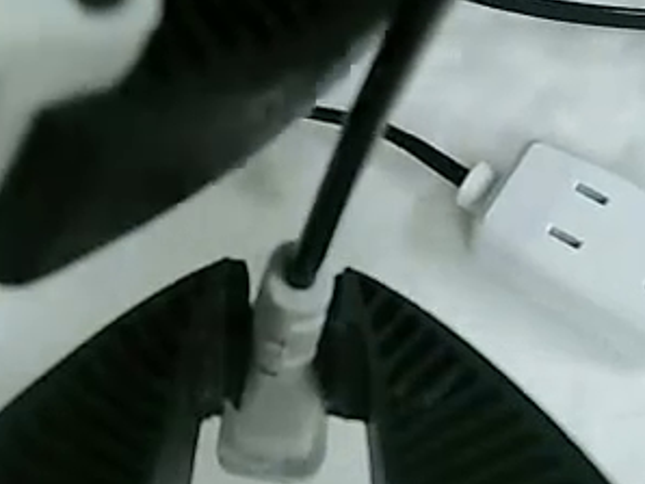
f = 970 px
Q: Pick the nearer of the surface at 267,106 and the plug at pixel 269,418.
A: Going with the surface at 267,106.
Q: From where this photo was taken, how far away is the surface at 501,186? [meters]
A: Roughly 0.205 meters.
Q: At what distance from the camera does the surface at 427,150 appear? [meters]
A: 0.218 meters from the camera.
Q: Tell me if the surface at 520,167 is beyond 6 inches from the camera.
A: yep
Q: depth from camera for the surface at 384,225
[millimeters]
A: Estimated at 222 millimeters.
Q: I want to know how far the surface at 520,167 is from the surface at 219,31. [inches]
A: Around 5.7 inches, point to point.
